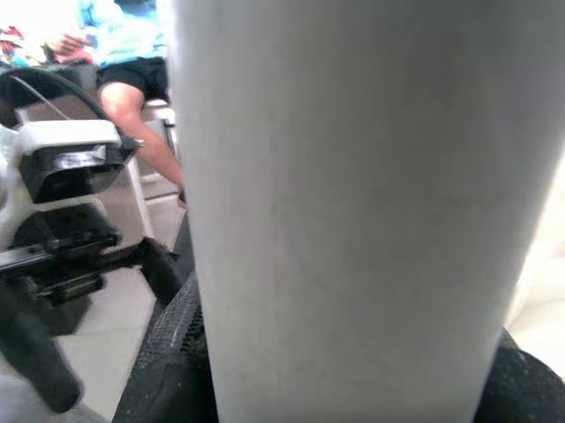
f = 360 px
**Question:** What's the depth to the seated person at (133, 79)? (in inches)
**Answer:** 37.6 in.

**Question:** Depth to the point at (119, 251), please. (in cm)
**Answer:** 22.8 cm.

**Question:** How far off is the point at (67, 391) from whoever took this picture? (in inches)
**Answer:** 6.0 in.

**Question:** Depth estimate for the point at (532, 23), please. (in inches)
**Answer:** 1.4 in.

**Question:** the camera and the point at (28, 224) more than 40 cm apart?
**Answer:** No.

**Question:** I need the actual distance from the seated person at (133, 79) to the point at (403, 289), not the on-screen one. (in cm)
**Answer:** 106.1 cm.

